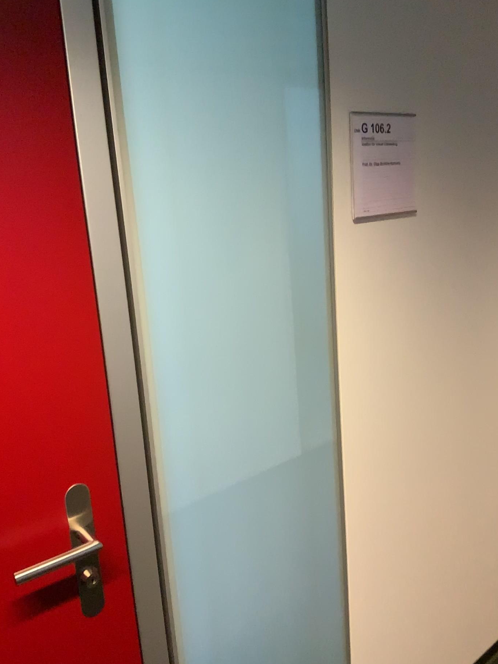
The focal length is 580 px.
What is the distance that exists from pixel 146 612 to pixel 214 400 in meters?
0.39

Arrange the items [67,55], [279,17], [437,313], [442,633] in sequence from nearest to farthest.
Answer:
[67,55] < [279,17] < [437,313] < [442,633]

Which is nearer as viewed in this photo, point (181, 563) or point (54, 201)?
point (54, 201)

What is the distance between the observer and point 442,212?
144 cm

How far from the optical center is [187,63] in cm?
95

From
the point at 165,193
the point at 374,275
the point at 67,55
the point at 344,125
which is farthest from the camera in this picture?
the point at 374,275

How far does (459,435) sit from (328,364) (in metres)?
0.60

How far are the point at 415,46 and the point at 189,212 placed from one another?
707mm

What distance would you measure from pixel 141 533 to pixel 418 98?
109 centimetres

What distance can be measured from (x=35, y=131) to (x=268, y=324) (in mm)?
541

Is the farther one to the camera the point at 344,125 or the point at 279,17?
the point at 344,125

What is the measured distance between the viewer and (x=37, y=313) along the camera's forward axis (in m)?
0.84

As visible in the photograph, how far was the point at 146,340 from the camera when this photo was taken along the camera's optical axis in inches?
38.0

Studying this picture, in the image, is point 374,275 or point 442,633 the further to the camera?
point 442,633

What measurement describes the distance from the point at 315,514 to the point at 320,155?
2.52 feet

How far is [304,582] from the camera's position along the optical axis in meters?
1.30

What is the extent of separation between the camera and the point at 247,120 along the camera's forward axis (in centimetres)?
104

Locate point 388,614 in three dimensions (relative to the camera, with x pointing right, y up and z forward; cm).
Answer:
(36, -73, 152)

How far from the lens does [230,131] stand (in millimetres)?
1019

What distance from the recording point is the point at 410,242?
1362 millimetres

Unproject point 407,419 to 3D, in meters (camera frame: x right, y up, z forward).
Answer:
(0.40, -0.22, 1.46)

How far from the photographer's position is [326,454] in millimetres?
1287

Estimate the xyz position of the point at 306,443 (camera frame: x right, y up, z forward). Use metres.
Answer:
(0.12, -0.24, 1.25)
